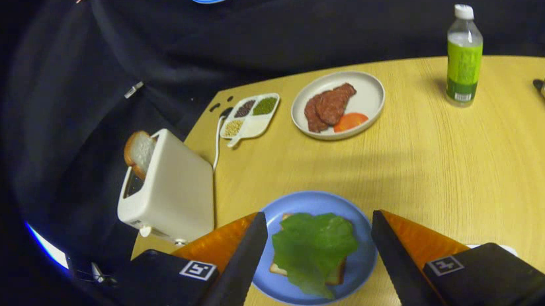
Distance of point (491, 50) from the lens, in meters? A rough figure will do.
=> About 0.32 m
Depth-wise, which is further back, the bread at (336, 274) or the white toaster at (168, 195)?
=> The white toaster
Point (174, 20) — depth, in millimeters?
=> About 583 mm
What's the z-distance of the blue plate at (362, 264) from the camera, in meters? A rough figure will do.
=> About 0.23 m
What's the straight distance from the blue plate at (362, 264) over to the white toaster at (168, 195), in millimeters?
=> About 316 mm
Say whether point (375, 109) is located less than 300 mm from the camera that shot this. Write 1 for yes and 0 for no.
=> 0
